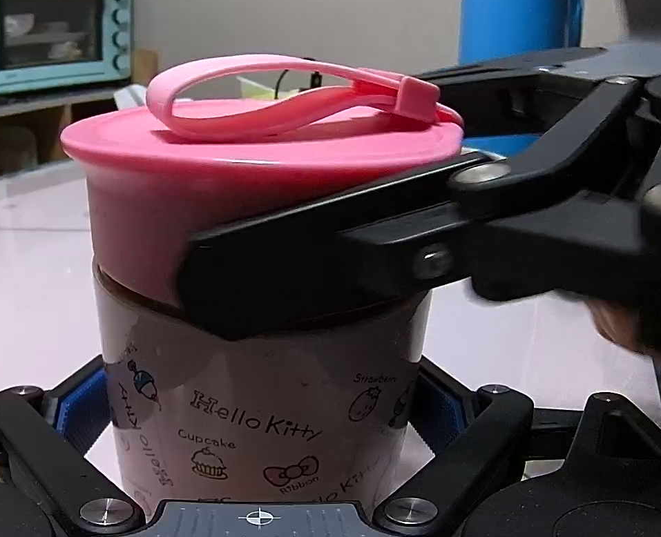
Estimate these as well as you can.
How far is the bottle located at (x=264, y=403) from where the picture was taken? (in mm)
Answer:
88 mm
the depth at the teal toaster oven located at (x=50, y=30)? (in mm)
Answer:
994 mm
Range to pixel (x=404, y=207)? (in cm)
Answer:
7.7 cm
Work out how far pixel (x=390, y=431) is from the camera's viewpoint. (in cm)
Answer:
10.6 cm
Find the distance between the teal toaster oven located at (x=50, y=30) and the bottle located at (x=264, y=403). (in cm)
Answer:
125.1 cm
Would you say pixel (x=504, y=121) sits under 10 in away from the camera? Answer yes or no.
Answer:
yes
